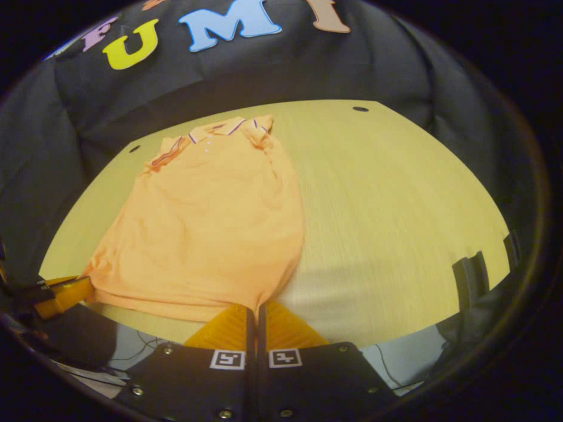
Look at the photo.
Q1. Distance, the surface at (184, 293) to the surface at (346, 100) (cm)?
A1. 79.3 cm

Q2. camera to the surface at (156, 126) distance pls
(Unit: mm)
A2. 618 mm

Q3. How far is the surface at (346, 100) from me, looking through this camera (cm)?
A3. 58.3 cm

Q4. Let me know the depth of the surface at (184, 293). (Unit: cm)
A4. 17.0 cm

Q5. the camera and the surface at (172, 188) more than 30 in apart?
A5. no

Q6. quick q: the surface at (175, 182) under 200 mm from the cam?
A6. no

